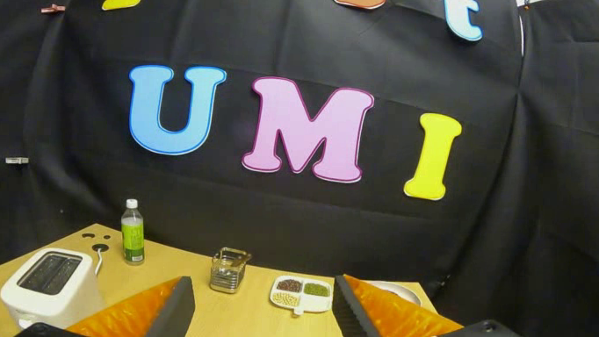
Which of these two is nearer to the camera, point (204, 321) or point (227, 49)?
point (204, 321)

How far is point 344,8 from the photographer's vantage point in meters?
0.769

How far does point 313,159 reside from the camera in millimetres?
821

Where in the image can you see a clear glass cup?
(229,269)

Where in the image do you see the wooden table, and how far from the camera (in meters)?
(244,323), 0.529 meters

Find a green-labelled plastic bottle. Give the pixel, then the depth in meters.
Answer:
(132, 232), 0.640 meters

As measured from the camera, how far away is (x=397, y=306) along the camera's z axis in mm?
106

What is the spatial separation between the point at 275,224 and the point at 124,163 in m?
0.539

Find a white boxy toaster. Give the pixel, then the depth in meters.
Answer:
(51, 286), 0.276 meters

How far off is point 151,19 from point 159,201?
0.709 meters

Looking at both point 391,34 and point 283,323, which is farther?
point 391,34

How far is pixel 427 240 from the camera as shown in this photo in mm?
864

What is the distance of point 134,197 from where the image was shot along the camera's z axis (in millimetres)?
827

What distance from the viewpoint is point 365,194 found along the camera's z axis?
836mm

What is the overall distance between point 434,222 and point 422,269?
0.656 feet

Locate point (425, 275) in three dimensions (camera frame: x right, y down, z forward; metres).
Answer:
(0.453, 0.426, 0.883)

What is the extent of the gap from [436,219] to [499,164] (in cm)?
33.2

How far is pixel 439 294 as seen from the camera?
92.2cm

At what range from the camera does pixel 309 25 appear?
2.539ft

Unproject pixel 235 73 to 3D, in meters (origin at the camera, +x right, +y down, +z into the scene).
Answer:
(-0.181, -0.321, 0.787)

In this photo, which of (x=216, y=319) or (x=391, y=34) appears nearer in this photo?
(x=216, y=319)
